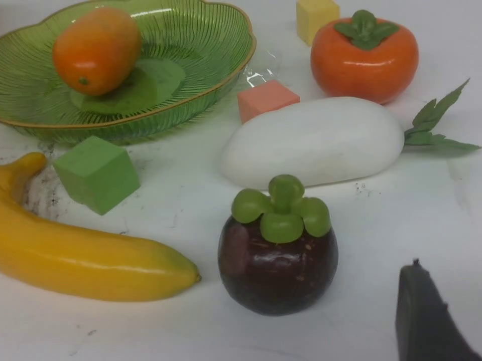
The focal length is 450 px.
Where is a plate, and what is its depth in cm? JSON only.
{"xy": [200, 43], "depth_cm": 47.2}
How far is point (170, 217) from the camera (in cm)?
30.7
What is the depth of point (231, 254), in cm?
22.4
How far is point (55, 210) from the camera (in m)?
0.32
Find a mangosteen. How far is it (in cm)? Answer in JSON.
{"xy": [278, 242], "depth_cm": 21.9}
